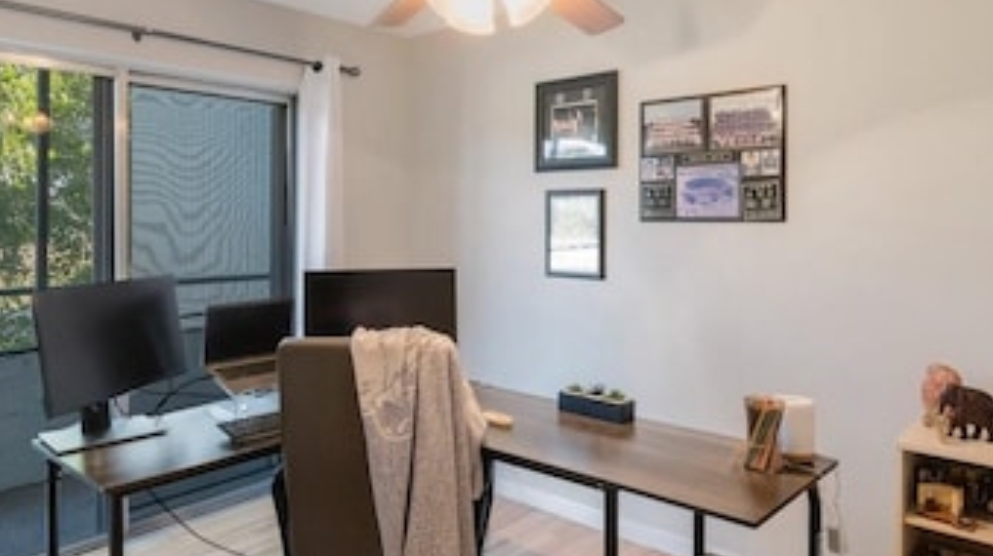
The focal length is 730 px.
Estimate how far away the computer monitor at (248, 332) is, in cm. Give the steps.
Edge pixels: (202, 336), (292, 326)
Actual size ≈ 33.2 cm
Size in the image = √((292 − 202)² + (336 − 326)²) = 91 px
Depth = focal length × actual size ÷ size in the image = 730 × 33.2 ÷ 91 = 266.3 cm
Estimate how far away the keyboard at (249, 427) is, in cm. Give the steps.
Edge pixels: (221, 430), (281, 420)
Actual size ≈ 18.2 cm
Size in the image = √((281 − 221)² + (430 − 420)²) = 61 px
Depth = focal length × actual size ÷ size in the image = 730 × 18.2 ÷ 61 = 217.8 cm
